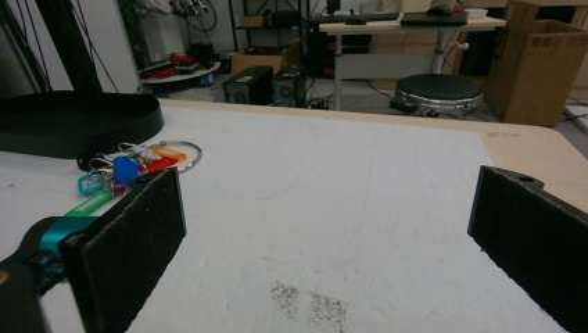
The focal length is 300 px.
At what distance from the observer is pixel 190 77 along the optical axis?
110.78 inches

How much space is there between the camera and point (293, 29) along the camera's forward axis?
10.320ft

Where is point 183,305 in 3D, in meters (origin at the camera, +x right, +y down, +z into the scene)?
(-0.071, 0.090, 0.193)

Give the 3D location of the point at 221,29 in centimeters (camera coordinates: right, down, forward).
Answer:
(-80.3, -151.2, 333.3)

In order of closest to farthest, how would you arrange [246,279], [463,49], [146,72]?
[246,279]
[463,49]
[146,72]

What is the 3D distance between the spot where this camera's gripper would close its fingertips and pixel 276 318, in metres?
0.11

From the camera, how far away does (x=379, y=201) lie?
27.6 centimetres

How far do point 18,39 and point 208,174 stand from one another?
1.37 metres

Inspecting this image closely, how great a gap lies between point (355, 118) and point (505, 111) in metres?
1.86

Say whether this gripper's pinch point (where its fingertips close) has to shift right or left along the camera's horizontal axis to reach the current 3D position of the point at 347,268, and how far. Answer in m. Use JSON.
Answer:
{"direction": "right", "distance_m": 0.029}

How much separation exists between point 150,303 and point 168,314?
0.055 ft

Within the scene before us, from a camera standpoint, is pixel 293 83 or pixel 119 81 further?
pixel 119 81

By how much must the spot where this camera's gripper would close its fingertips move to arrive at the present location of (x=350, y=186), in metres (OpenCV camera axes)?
(0.047, 0.014, 0.185)

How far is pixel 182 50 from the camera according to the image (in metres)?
3.15

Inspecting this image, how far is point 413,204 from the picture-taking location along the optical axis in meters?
0.27

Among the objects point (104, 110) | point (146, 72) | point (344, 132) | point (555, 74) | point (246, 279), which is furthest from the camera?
point (146, 72)

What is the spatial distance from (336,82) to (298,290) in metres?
1.85

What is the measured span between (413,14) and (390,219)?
1.43m

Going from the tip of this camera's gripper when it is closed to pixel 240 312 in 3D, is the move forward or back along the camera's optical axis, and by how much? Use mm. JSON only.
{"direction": "forward", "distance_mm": 75}

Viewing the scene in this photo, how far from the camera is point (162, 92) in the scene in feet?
9.38

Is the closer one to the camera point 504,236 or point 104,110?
point 504,236

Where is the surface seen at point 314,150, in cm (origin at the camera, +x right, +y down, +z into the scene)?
(2.5, -1.9, 36.2)

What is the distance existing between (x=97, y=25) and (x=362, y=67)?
1.83m

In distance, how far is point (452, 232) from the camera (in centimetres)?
23.9

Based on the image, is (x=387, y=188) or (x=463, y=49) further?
(x=463, y=49)

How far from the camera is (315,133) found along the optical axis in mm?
401

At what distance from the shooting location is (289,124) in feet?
1.42
